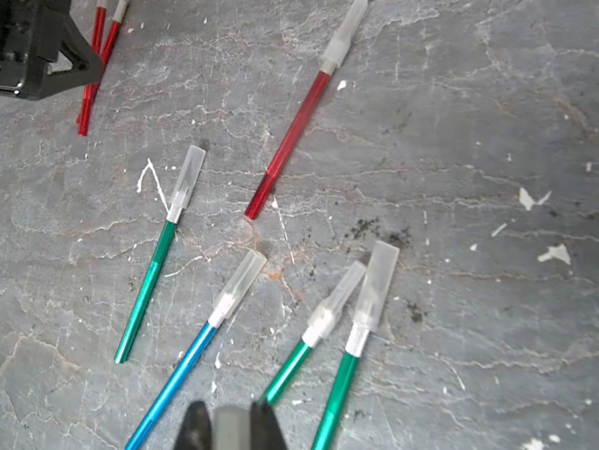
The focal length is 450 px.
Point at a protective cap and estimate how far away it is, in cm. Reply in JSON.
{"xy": [188, 174], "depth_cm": 30.8}
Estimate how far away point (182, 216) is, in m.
0.308
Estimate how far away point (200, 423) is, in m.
0.085
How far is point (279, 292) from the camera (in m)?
0.254
